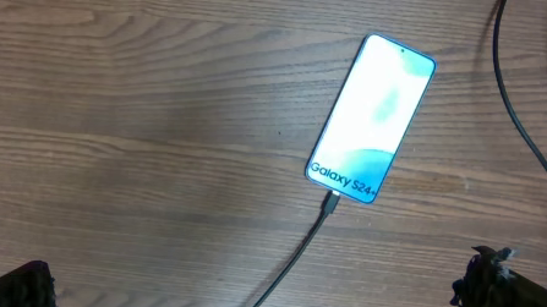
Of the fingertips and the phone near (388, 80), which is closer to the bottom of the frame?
the fingertips
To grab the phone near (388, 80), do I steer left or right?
right
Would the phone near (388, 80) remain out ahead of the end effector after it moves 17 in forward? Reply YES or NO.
NO
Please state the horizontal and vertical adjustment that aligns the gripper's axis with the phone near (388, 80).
5.5 in right, then 1.7 in down
